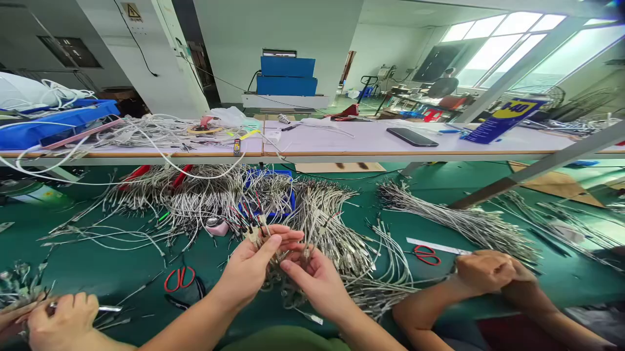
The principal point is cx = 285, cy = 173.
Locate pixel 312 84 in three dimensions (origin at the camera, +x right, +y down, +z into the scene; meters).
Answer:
(0.387, -1.658, 2.147)

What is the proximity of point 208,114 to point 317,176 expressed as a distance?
69.9cm

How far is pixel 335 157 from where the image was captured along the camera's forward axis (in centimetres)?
41.4

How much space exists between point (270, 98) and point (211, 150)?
2350 mm

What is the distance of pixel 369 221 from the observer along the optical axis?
71.7cm

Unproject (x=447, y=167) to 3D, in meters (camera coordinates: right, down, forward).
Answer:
(1.377, -0.064, 1.290)

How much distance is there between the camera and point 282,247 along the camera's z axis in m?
0.27

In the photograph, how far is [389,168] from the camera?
1088mm

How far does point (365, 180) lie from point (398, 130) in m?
0.50

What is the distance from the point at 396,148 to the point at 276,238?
0.45 metres

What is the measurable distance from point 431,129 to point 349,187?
49.1 centimetres

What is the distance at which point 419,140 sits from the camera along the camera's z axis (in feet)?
1.58

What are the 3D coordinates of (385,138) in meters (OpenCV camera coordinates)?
(0.318, -0.143, 0.481)

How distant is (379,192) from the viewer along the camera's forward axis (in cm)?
86.1

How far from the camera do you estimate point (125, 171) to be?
1.06m

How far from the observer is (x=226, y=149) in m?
0.38

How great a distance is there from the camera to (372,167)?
1.10 m
